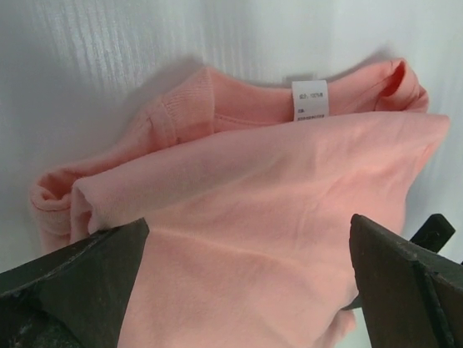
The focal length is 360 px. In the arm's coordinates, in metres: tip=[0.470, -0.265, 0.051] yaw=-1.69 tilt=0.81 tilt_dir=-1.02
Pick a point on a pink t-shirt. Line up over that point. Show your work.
Pink t-shirt: pixel (247, 184)
Where the gripper would land: (224, 205)
Error right in the picture ≈ 0.011 m
Error up in the picture ≈ 0.009 m
Picture right, in the arm's axes = (cos(yaw), sin(yaw)) = (cos(-1.69), sin(-1.69)) = (-0.119, -0.993)
Picture up, in the arm's axes = (-sin(yaw), cos(yaw)) = (0.993, -0.119)
Move = error right · picture right + error up · picture up = 0.011 · (-0.119, -0.993) + 0.009 · (0.993, -0.119) = (0.008, -0.012) m
Target = tip + move = (0.470, -0.265) + (0.008, -0.012) = (0.478, -0.277) m
Distance to move = √(0.008² + (-0.012)²) = 0.014 m
Lined up before moving (within 0.02 m)? 0.014 < 0.02, so yes
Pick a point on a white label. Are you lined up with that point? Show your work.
White label: pixel (311, 104)
Where the gripper would land: (224, 205)
Error right in the picture ≈ 0.066 m
Error up in the picture ≈ 0.034 m
Picture right, in the arm's axes = (cos(yaw), sin(yaw)) = (cos(-1.69), sin(-1.69)) = (-0.119, -0.993)
Picture up, in the arm's axes = (-sin(yaw), cos(yaw)) = (0.993, -0.119)
Move = error right · picture right + error up · picture up = 0.066 · (-0.119, -0.993) + 0.034 · (0.993, -0.119) = (0.026, -0.070) m
Target = tip + move = (0.470, -0.265) + (0.026, -0.070) = (0.496, -0.335) m
Distance to move = √(0.026² + (-0.070)²) = 0.075 m
Lined up (within 0.02 m)? 0.075 ≥ 0.02, so no
